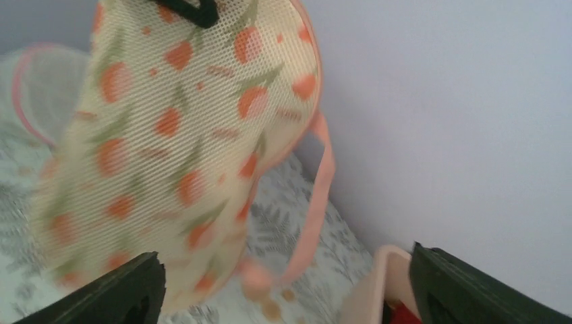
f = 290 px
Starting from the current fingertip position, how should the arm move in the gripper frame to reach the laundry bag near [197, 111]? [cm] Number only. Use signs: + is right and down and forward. (-7.4, -1.4, 14.0)
